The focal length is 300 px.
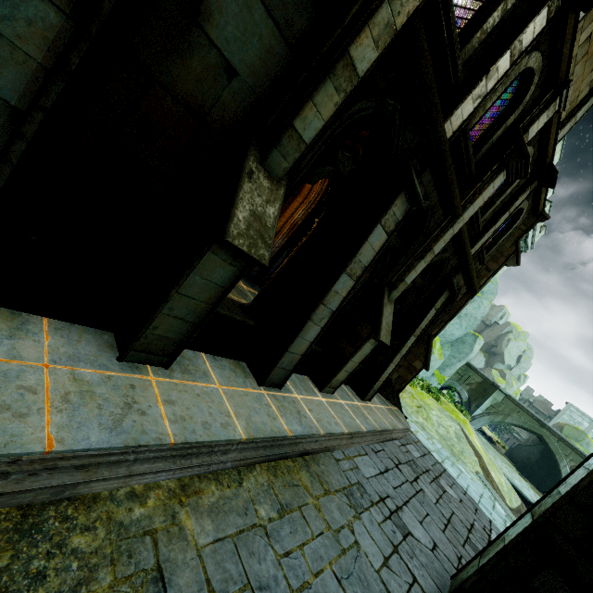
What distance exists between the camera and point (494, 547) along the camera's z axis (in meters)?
4.93

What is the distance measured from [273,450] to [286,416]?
0.76m

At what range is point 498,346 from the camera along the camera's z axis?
2260 inches

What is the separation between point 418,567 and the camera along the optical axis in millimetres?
4898

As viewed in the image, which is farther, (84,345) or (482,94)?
(482,94)

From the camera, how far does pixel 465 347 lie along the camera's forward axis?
22.9 m

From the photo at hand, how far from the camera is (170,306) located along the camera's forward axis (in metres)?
3.54

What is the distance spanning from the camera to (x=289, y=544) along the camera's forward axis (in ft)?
11.6

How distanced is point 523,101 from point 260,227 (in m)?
7.10

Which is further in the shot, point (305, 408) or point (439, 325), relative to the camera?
point (439, 325)

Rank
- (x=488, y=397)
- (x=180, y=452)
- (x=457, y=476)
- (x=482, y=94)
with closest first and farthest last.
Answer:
(x=180, y=452) < (x=482, y=94) < (x=457, y=476) < (x=488, y=397)

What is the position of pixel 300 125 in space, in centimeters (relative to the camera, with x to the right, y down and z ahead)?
(5, -207, 359)

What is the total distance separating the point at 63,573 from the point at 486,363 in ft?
227

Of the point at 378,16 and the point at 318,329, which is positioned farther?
the point at 318,329

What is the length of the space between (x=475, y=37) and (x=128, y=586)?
26.4 ft

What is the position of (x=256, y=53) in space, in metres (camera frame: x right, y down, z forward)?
(-0.43, -2.58, 3.14)

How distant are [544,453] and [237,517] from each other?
35.1 m

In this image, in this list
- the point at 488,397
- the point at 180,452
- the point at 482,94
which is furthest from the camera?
the point at 488,397

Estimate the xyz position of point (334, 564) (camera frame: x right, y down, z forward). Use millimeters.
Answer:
(487, 3398, 3756)

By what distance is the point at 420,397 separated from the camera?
17.7 m

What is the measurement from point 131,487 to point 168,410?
2.76 ft

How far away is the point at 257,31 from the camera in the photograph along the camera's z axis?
3035mm

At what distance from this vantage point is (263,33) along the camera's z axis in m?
3.08
